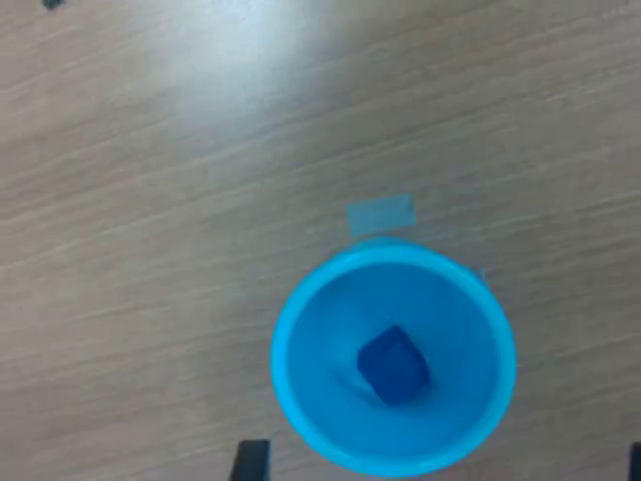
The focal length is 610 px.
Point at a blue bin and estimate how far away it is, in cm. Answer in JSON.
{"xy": [386, 285], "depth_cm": 31.3}
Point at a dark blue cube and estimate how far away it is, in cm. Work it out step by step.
Pixel: (393, 365)
Endpoints: (373, 340), (415, 397)
Size in pixels = √((415 − 373)² + (397 − 340)²) = 71 px
True size ≈ 3.4 cm
Distance from the camera = focal length × true size ÷ size in pixels = 610 × 3.4 ÷ 71 = 29.2 cm
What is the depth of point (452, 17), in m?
0.291
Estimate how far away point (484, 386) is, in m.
0.262
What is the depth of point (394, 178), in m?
0.309
